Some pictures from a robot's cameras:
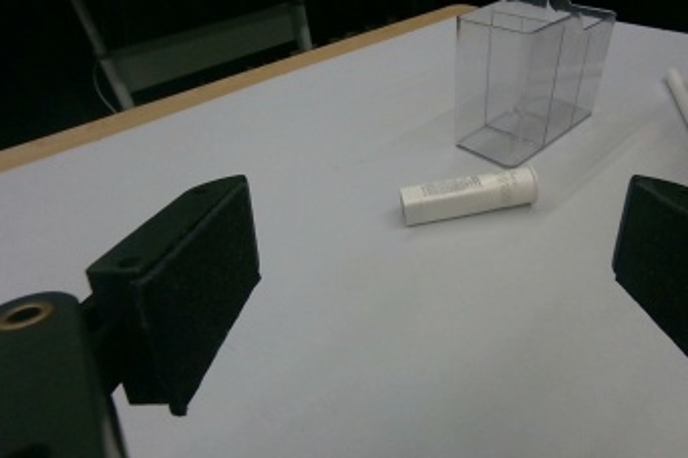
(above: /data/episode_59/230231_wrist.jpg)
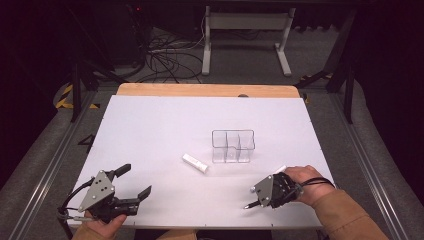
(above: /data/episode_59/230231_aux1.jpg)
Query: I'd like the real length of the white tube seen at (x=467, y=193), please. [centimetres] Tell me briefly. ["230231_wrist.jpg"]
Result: The length of the white tube seen at (x=467, y=193) is about 8.8 cm.
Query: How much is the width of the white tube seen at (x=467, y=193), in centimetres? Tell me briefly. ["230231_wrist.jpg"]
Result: The real-world width of the white tube seen at (x=467, y=193) is close to 2.4 cm.
